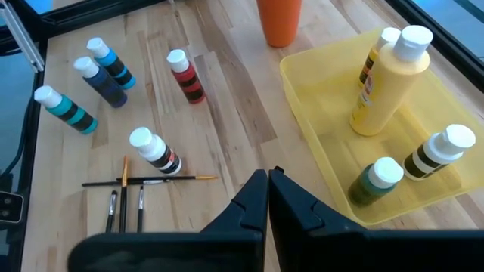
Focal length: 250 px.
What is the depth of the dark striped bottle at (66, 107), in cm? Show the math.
Physical span ~ 3.3 cm
Opposite edges: (59, 118), (71, 100)
Apparent span = sqrt((71 - 59)**2 + (118 - 100)**2) = 22 px
Distance = focal length * physical span / apparent span = 250 * 3.3 / 22 = 37.5 cm
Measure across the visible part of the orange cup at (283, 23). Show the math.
Physical span ~ 6.2 cm
Opposite edges: (262, 23), (297, 23)
Apparent span = 297 - 262 = 35 px
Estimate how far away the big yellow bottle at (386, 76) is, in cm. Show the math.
Physical span ~ 4.7 cm
Opposite edges: (372, 66), (407, 92)
Apparent span = sqrt((407 - 372)**2 + (92 - 66)**2) = 44 px
Distance = focal length * physical span / apparent span = 250 * 4.7 / 44 = 26.7 cm
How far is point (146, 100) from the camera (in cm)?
45.4
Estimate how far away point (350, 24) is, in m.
0.478
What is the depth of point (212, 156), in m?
0.383
